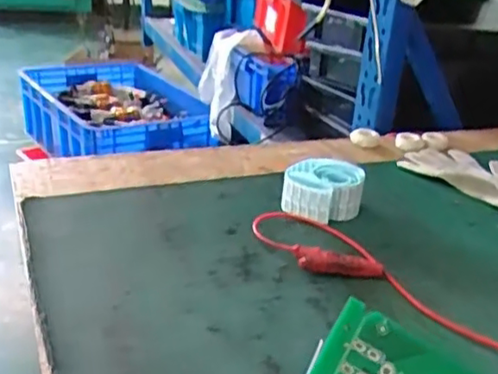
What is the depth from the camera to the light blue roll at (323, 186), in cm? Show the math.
Opposite edges: (281, 191), (363, 190)
Physical size parallel to the image plane: about 9.5 cm
Size in the image = sqrt((363 - 281)^2 + (191 - 190)^2) = 82 px
Focal length: about 630 px
Distance = focal length * physical size / size in the image = 630 * 9.5 / 82 = 73.0 cm
